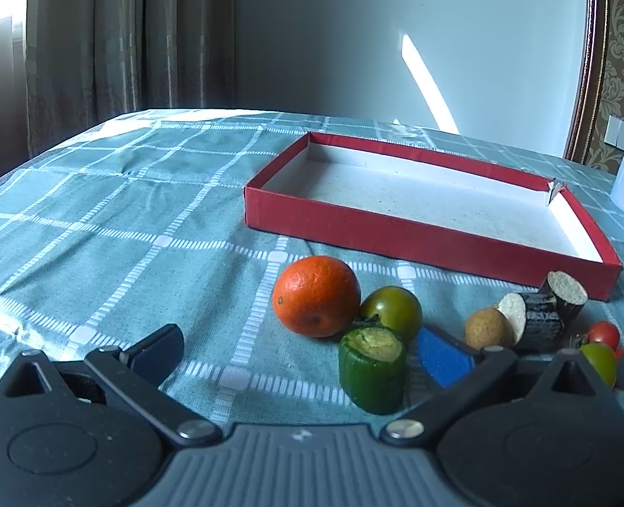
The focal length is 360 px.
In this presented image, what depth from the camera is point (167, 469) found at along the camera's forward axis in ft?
0.16

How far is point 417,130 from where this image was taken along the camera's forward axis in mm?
610

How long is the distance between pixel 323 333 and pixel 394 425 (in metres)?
0.11

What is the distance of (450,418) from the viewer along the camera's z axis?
0.07 m

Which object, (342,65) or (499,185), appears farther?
(342,65)

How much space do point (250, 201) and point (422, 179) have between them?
0.22 meters

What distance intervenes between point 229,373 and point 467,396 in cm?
11.8

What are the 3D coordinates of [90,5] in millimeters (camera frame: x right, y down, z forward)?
(-541, -607, 583)

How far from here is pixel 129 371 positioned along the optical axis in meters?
0.08

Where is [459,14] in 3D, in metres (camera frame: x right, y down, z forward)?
(0.467, -0.734, 0.851)

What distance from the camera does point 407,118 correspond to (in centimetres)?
110.1

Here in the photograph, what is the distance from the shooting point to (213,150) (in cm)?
42.0

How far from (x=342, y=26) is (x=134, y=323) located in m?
1.17

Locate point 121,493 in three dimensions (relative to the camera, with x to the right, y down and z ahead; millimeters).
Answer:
(-29, 38, 40)

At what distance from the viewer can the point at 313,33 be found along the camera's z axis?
1.05 meters

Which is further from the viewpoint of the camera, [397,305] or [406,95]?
[406,95]

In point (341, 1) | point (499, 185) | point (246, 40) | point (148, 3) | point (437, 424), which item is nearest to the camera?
point (437, 424)

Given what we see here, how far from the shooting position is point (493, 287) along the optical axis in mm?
232

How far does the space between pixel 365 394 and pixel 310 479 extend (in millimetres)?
100

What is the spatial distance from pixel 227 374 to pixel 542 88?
1.17 metres

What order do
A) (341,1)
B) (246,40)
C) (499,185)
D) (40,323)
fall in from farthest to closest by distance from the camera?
(246,40) > (341,1) > (499,185) > (40,323)

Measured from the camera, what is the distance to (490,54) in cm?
87.7

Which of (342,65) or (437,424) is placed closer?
(437,424)
